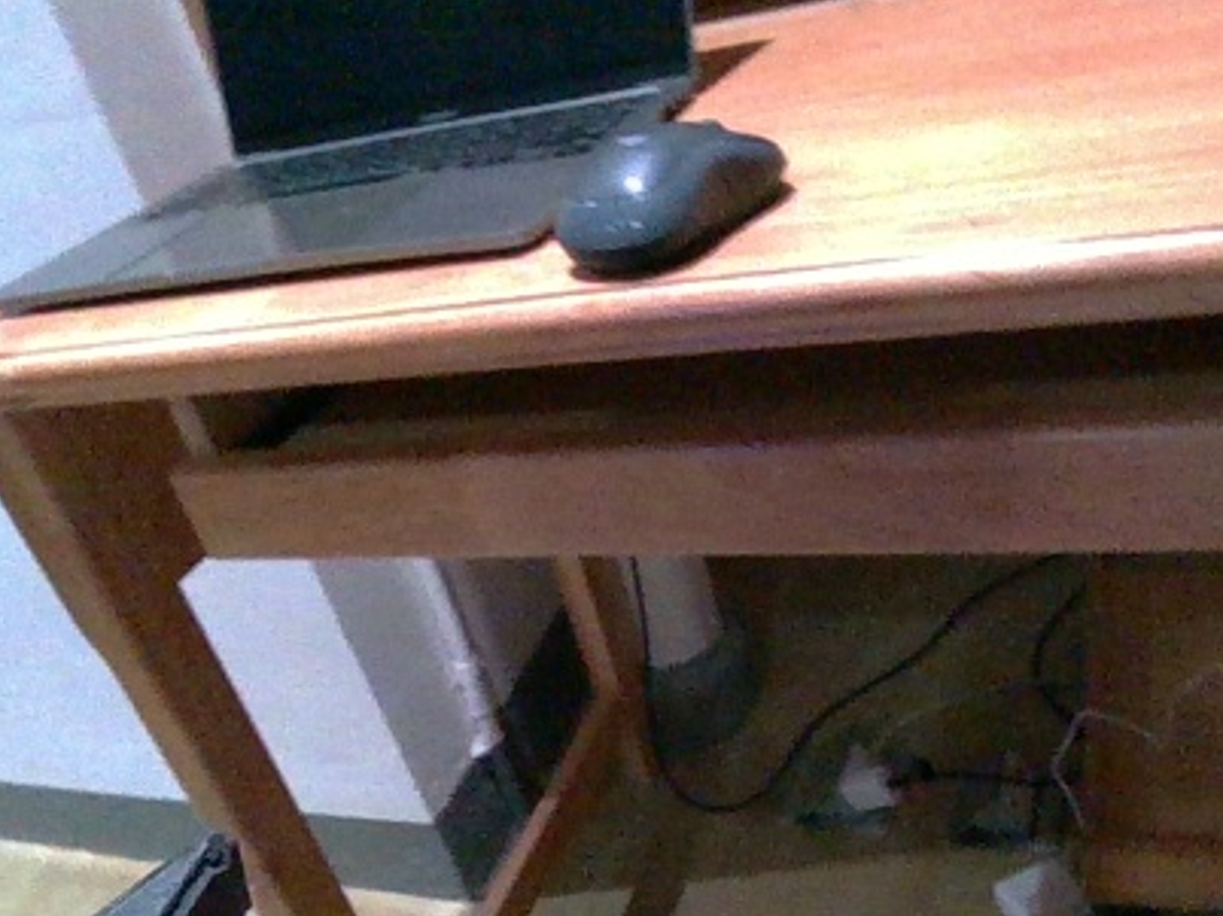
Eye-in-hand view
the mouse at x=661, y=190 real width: 0.047 m
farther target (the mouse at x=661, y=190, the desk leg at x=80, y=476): The desk leg
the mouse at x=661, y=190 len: 0.076 m
